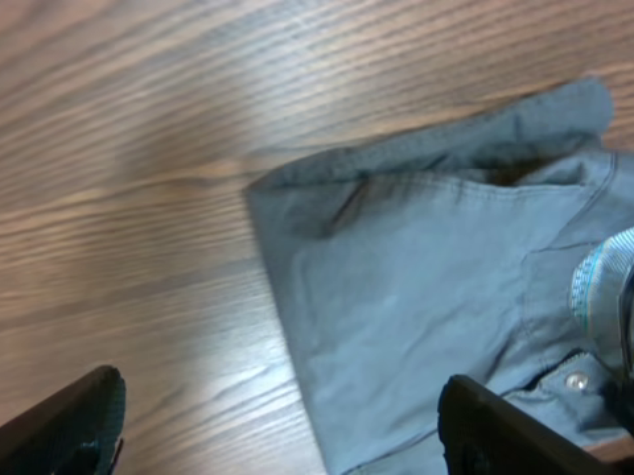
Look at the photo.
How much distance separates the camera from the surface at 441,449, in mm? 379 mm
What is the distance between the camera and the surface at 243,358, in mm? 332 mm
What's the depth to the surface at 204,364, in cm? 32.7 cm
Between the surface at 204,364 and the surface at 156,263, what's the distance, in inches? 3.5 in
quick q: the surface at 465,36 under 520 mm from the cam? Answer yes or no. Yes
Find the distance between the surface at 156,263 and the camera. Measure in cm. 29.7 cm
